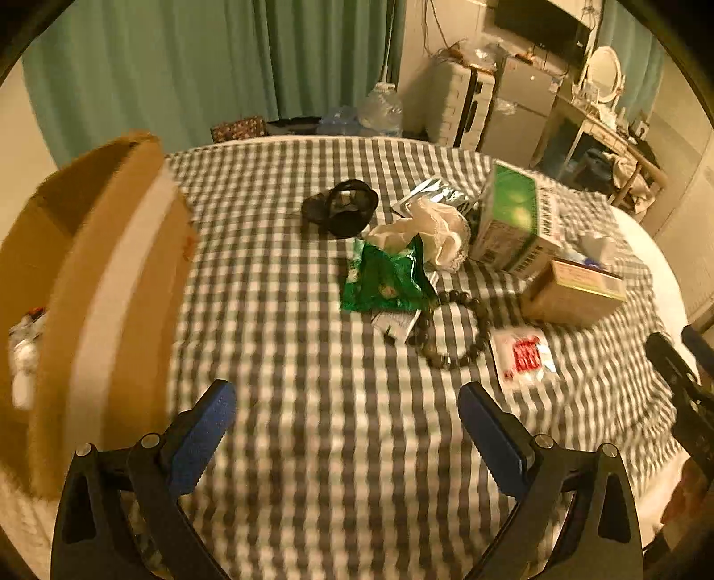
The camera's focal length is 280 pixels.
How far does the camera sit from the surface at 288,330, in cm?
around 22.8 centimetres
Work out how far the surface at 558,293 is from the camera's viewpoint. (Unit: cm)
around 18.7 centimetres
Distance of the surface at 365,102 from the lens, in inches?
around 45.7 inches
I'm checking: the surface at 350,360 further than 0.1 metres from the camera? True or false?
true
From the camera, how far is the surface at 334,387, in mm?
around 207 millimetres
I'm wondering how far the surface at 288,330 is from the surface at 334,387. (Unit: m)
around 0.062 metres
